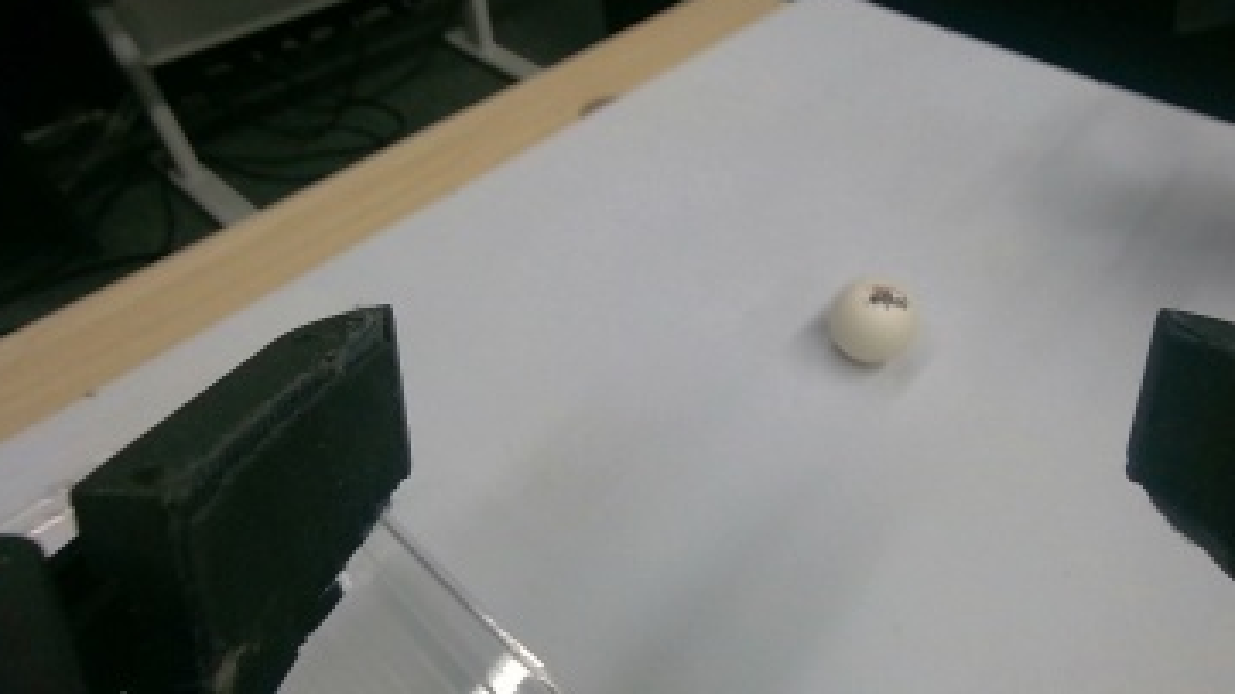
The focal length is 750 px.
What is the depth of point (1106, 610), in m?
0.278
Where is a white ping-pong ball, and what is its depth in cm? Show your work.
Pixel: (874, 309)
Edge pixels: (844, 291), (902, 349)
Size in the image = sqrt((902 - 844)^2 + (349 - 291)^2) = 82 px
Physical size ≈ 3.7 cm
Distance from the camera = focal length * physical size / size in the image = 750 * 3.7 / 82 = 33.8 cm
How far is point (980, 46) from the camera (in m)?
0.587
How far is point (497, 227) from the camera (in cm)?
42.5
